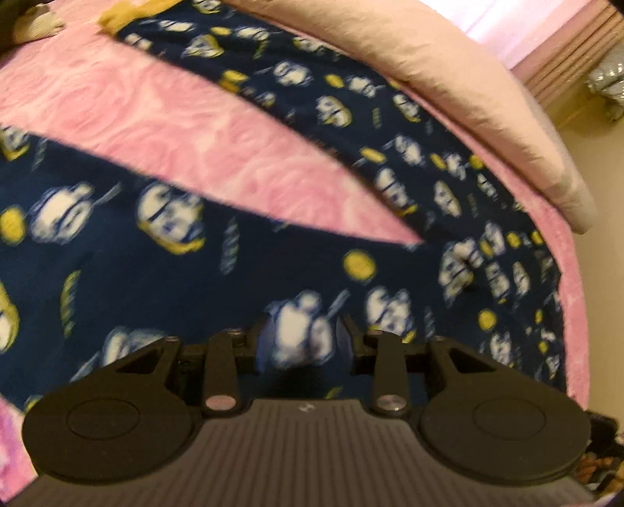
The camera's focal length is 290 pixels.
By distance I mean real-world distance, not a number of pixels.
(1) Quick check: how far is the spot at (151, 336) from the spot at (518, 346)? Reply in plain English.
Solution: The spot at (518, 346) lies at a distance from the spot at (151, 336) of about 0.396 meters.
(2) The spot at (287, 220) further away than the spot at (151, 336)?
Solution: Yep
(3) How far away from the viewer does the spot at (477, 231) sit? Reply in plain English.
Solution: From the lens, the spot at (477, 231) is about 0.355 meters away.
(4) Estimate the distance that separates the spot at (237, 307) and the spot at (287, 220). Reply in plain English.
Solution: A straight line from the spot at (237, 307) to the spot at (287, 220) would be 0.085 meters long.
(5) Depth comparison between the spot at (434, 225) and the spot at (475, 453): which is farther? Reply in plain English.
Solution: In terms of distance to the camera, between the spot at (434, 225) and the spot at (475, 453) the larger belongs to the spot at (434, 225).
